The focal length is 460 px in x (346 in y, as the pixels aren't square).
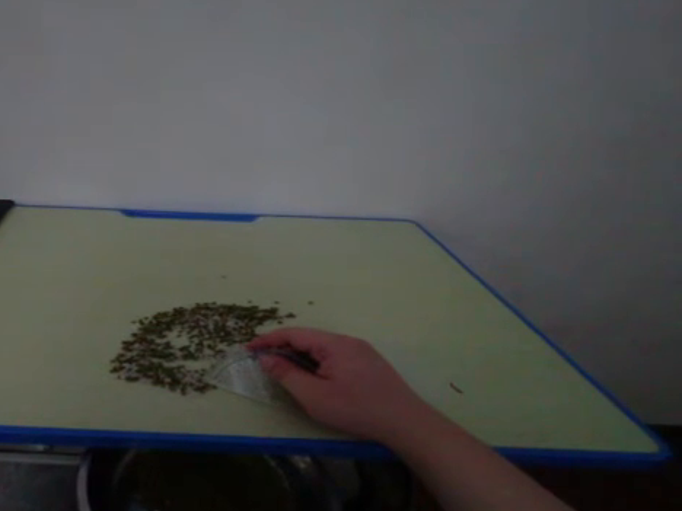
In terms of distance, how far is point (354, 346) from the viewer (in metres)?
0.338

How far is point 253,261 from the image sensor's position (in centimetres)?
65.9

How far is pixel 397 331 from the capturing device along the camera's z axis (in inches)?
28.37

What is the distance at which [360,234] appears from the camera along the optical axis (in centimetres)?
70.0

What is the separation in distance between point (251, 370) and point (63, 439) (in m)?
0.159

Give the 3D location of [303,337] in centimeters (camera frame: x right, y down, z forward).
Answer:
(-2.4, 7.7, 34.3)

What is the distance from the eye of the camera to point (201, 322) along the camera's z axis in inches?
16.02

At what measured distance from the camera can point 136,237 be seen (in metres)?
0.579

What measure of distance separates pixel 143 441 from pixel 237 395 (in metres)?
0.083

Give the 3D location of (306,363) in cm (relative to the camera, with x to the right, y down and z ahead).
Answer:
(-2.2, 10.5, 35.2)

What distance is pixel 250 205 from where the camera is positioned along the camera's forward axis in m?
0.647

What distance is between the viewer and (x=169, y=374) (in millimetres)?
337

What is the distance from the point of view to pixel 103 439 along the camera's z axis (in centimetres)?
29.4

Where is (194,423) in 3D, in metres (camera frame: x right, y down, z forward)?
(-0.098, 0.164, 0.320)

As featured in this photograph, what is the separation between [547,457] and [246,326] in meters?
0.225
